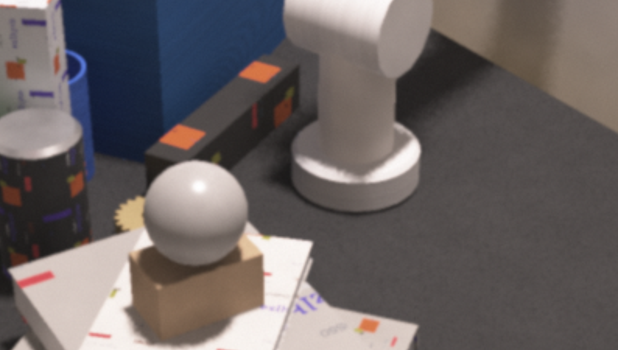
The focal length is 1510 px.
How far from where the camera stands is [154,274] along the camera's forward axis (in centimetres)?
94.7

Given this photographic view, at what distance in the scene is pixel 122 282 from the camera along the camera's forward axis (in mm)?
1010

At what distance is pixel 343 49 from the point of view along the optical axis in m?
1.144

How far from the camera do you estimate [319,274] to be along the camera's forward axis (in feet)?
3.751

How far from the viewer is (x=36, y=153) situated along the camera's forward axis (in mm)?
1061

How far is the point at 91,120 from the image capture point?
4.169ft

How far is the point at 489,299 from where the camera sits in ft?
3.663

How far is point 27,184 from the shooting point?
1.072 m

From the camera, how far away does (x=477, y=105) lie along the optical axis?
1.355m
